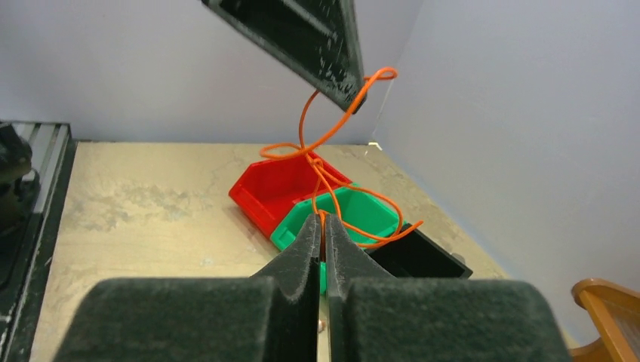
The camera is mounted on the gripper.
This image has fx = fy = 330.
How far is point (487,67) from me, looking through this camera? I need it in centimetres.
About 65.2 cm from the camera.
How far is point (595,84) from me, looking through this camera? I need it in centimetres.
About 49.5 cm from the camera.
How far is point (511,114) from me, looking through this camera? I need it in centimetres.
About 61.1 cm from the camera.
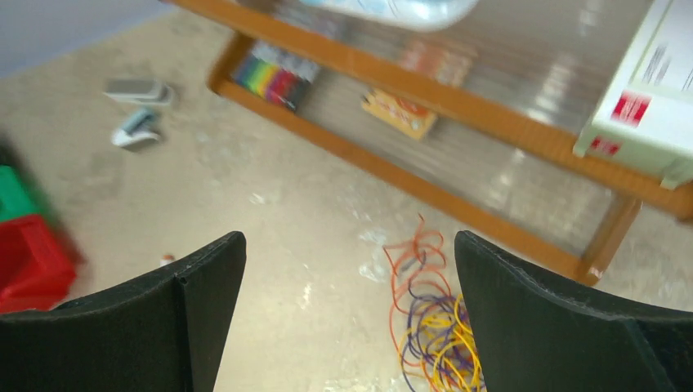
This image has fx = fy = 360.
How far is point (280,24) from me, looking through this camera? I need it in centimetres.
About 29.0 cm from the camera.
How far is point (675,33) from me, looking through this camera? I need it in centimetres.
About 17.6 cm from the camera.
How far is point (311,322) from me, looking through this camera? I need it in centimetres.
About 39.7 cm from the camera.
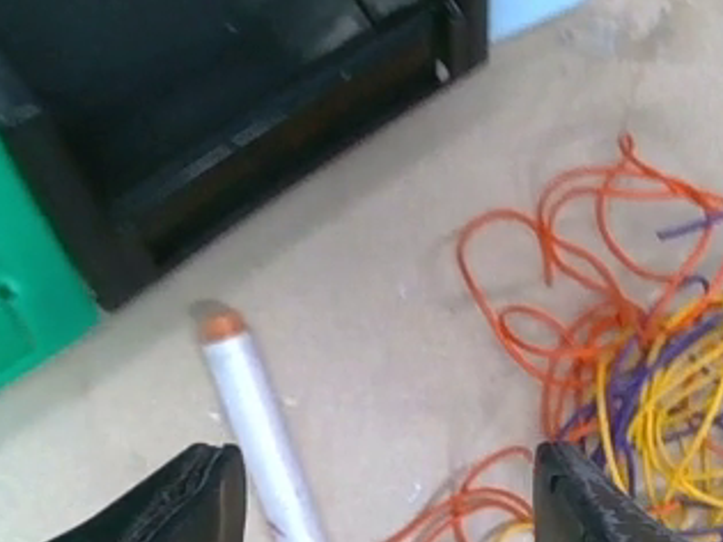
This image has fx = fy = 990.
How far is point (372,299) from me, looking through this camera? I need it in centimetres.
About 28.5 cm from the camera.
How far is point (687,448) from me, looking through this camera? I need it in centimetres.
About 26.6 cm from the camera.
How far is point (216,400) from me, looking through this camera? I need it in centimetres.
About 27.0 cm from the camera.
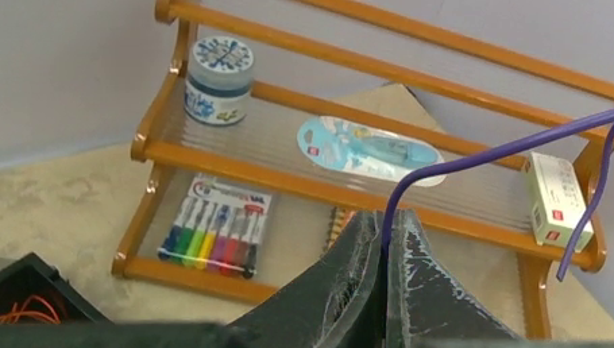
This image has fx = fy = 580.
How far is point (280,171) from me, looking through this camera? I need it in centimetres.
About 59.5 cm from the camera.
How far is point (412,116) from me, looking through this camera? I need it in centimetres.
About 93.4 cm from the camera.
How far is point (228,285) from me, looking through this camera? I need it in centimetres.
About 65.2 cm from the camera.
